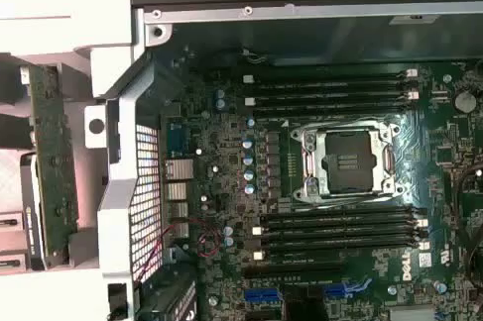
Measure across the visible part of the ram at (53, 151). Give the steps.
Actual span ≈ 16.4 cm
Edge pixels: (45, 65), (64, 263)
Span in the image = √((64 − 45)² + (263 − 65)²) = 199 px
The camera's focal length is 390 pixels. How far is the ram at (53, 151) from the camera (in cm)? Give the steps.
Depth = focal length × actual span / span in the image = 390 × 16.4 / 199 = 32.1 cm
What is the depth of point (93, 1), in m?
0.211
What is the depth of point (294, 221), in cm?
35.8
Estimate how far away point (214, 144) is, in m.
0.359
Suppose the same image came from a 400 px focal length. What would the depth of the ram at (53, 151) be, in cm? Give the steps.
Depth = focal length × actual span / span in the image = 400 × 16.4 / 199 = 33.0 cm
